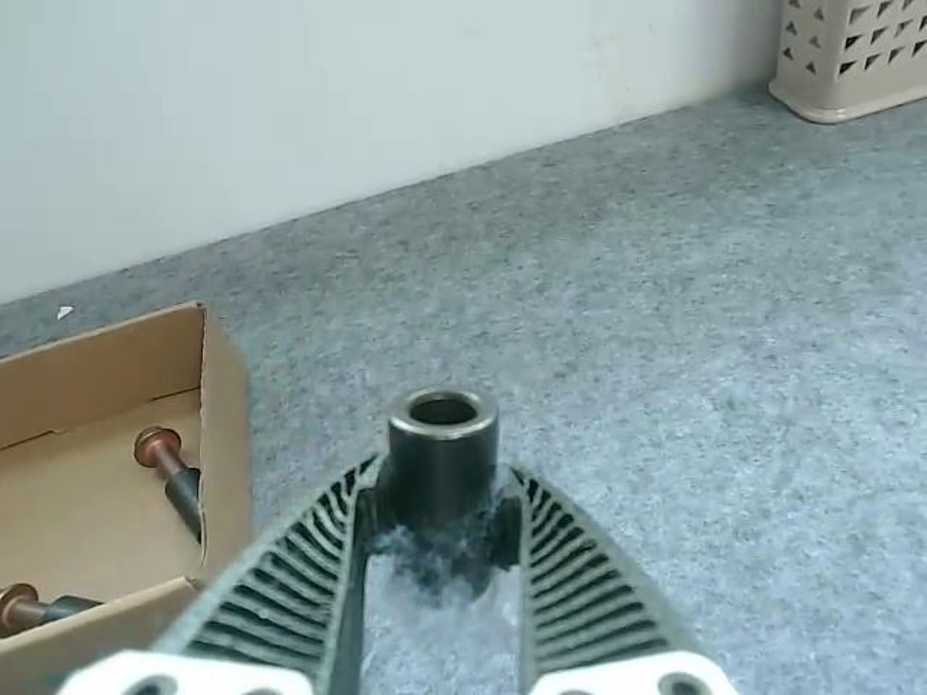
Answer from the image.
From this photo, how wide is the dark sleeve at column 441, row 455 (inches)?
0.7 in.

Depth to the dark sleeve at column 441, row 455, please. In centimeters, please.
10.2 cm.

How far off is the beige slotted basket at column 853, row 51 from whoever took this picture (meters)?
0.387 m.

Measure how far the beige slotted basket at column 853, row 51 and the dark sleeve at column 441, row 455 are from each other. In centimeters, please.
41.2 cm.

